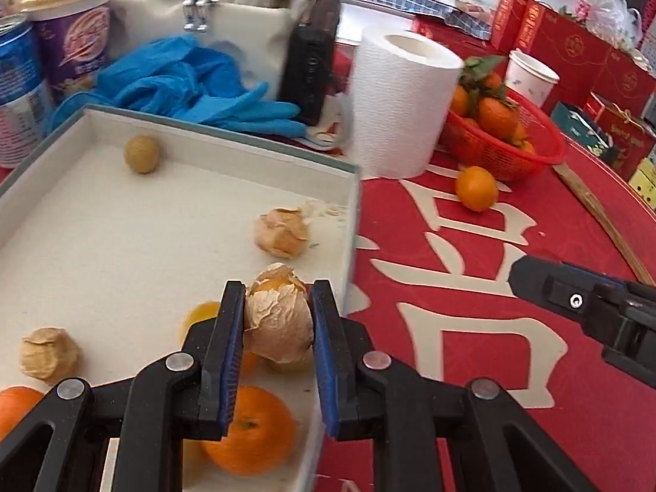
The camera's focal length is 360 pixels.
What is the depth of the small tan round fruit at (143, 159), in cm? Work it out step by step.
Actual span ≈ 2.9 cm
Edges: (143, 133), (143, 175)
Span in pixels = 175 − 133 = 42 px
Depth = focal length × actual span / span in pixels = 360 × 2.9 / 42 = 24.9 cm
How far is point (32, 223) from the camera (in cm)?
19.9
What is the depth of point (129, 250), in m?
0.198
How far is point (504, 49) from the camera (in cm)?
122.1
